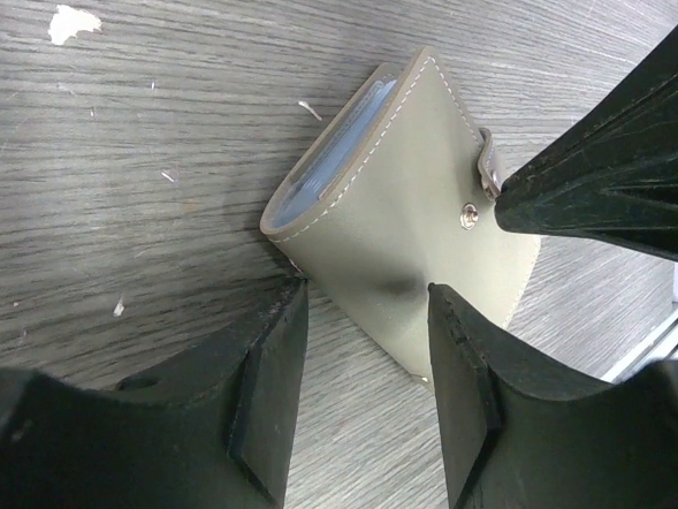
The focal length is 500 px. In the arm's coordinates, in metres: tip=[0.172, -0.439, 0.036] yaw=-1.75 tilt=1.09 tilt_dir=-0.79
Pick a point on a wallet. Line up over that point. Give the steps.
Wallet: pixel (376, 220)
Spot straight below the gripper: (367, 295)
Error right in the picture ~ -0.007 m
Error up in the picture ~ 0.023 m
Picture right, in the arm's axes = (cos(yaw), sin(yaw)) = (cos(-1.75), sin(-1.75)) = (-0.178, -0.984)
Picture up, in the arm's axes = (-sin(yaw), cos(yaw)) = (0.984, -0.178)
Move = error right * picture right + error up * picture up = -0.007 * (-0.178, -0.984) + 0.023 * (0.984, -0.178) = (0.024, 0.003) m
New position = tip + move = (0.172, -0.439) + (0.024, 0.003) = (0.196, -0.436) m
Length of the move = sqrt(0.024**2 + 0.003**2) = 0.024 m
Lined up to begin with (within 0.02 m)? 0.024 >= 0.02, so no
